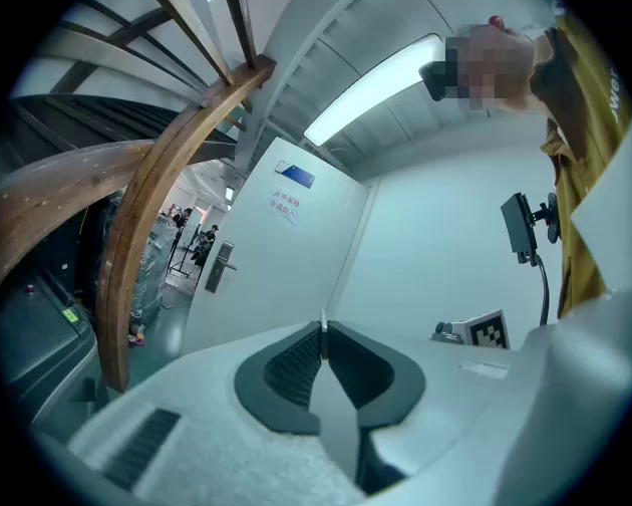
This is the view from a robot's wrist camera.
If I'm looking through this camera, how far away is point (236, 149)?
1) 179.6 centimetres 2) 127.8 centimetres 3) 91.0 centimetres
1) 179.6 centimetres
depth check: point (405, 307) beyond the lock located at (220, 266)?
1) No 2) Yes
1) No
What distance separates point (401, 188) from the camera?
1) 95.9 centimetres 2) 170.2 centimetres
1) 95.9 centimetres
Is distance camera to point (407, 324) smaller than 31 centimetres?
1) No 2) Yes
1) No
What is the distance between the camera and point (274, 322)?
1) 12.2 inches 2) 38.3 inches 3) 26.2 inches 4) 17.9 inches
2) 38.3 inches
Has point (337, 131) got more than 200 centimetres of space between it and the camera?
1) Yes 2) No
2) No
